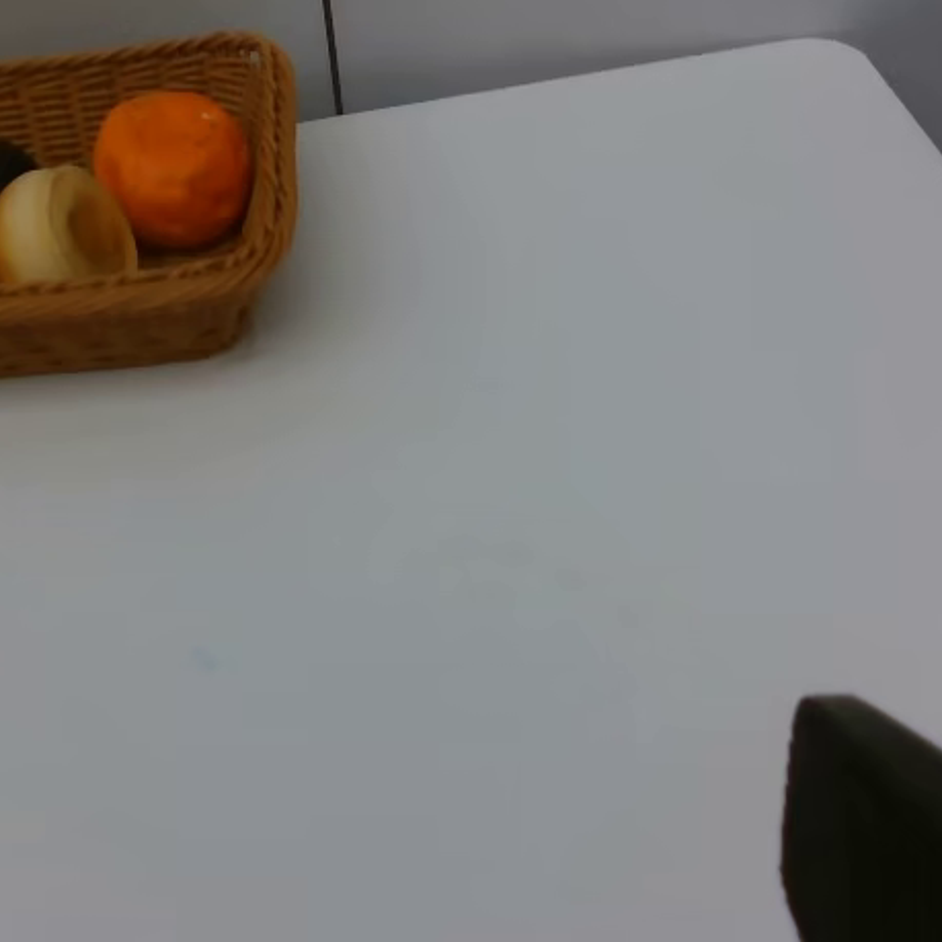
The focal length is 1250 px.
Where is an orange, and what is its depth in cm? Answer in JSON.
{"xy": [173, 161], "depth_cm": 56.6}
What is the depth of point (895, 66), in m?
0.71
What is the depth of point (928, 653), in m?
0.43
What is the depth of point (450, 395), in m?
0.53
